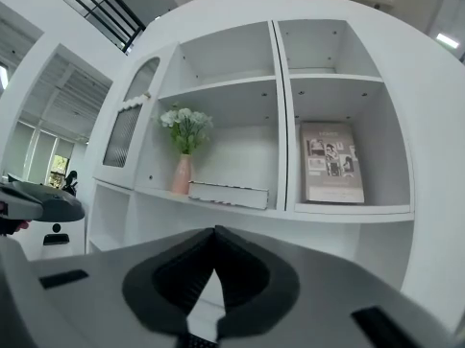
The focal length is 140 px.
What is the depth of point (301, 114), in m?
0.43
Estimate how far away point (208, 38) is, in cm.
50.3
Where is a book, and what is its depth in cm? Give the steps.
Location: (230, 194)
Opposite edges: (189, 191), (267, 200)
Size in the image = sqrt((267 - 189)^2 + (200 - 191)^2) = 79 px
Physical size: about 15.9 cm
Depth = focal length * physical size / size in the image = 140 * 15.9 / 79 = 28.2 cm
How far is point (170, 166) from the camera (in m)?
0.54
